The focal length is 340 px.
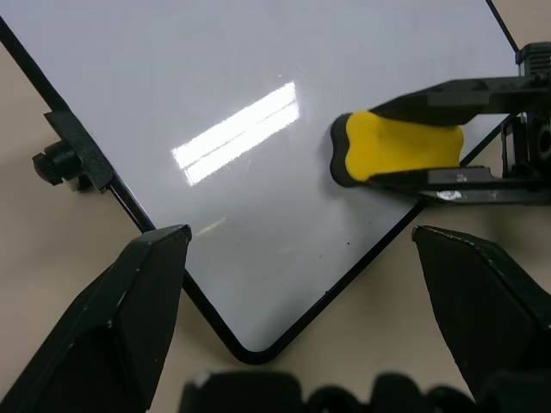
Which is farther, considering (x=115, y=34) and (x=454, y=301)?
(x=115, y=34)

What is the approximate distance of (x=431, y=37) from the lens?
0.196 meters

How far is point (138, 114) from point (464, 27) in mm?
203

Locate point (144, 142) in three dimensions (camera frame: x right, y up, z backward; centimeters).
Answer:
(-4.9, 2.5, -12.6)

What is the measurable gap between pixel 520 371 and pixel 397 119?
11.8cm

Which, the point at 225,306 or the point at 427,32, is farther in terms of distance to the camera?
the point at 427,32

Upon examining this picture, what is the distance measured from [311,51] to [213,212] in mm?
93

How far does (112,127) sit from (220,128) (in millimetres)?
41

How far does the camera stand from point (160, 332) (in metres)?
0.078

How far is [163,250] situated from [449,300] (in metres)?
0.072

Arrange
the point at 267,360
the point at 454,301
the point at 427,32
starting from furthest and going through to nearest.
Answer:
the point at 427,32
the point at 267,360
the point at 454,301

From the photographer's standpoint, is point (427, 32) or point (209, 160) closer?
point (209, 160)

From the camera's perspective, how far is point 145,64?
0.131 meters

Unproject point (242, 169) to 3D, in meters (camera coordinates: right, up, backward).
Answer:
(-0.014, 0.017, -0.141)

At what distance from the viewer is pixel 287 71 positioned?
0.513 feet

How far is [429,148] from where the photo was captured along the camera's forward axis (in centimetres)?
16.2

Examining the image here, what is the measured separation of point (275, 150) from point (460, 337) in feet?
0.327

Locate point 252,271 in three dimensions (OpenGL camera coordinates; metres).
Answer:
(-0.009, -0.025, -0.137)

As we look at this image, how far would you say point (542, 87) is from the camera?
13.9 cm

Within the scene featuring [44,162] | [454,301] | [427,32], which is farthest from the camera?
[427,32]

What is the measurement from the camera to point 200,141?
0.135 m

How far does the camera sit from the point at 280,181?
14.8cm

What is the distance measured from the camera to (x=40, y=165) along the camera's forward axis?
114 mm
